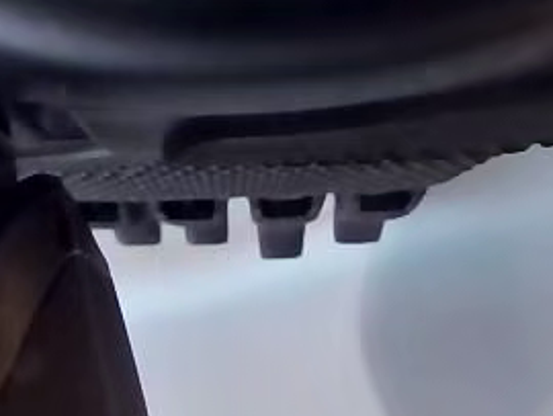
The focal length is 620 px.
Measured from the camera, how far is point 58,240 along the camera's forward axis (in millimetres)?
69

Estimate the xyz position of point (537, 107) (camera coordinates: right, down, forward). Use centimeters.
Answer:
(2.6, -1.0, 7.2)

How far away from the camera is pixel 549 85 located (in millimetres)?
69

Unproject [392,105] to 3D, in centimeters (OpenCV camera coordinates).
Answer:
(1.1, -1.0, 6.8)

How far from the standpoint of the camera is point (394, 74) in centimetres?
6.4

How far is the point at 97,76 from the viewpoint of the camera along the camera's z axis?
58 mm

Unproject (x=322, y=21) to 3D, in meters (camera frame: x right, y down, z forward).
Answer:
(0.004, -0.016, 0.059)

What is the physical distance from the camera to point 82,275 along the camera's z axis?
0.233 ft

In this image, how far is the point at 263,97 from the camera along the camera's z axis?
6.3cm

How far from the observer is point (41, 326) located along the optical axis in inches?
2.45

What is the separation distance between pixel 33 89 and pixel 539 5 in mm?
46

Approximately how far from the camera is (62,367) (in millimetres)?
63

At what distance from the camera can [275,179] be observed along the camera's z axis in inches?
3.42

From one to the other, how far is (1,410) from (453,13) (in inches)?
2.15
